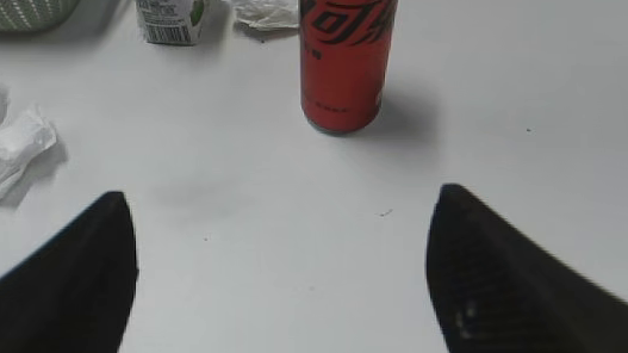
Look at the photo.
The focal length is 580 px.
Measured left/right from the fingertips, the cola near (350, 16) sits 3.9 centimetres to the right.
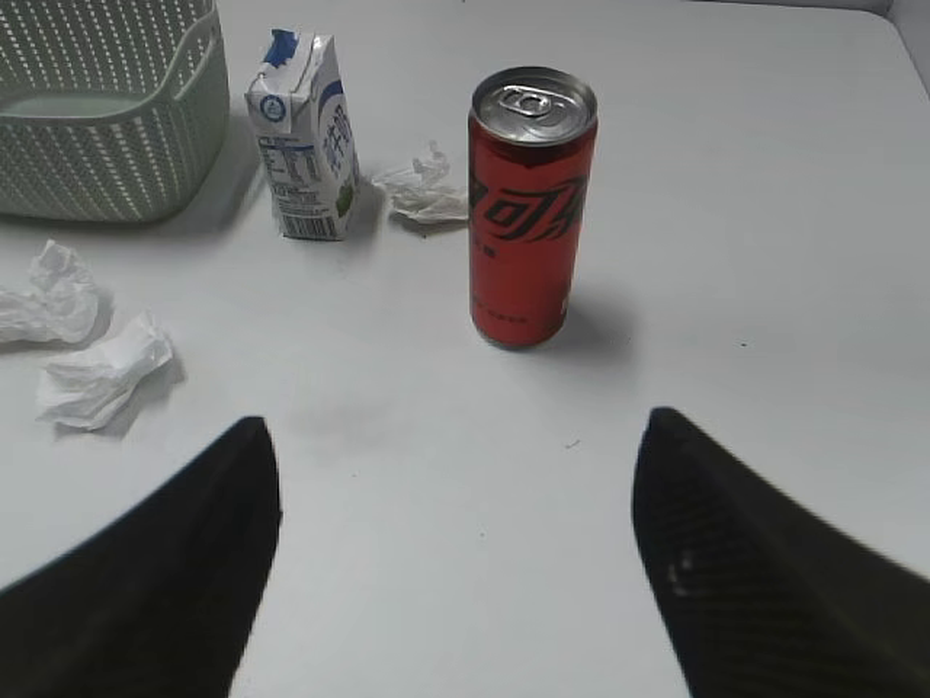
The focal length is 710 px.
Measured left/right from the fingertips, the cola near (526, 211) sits 3.3 centimetres to the right.
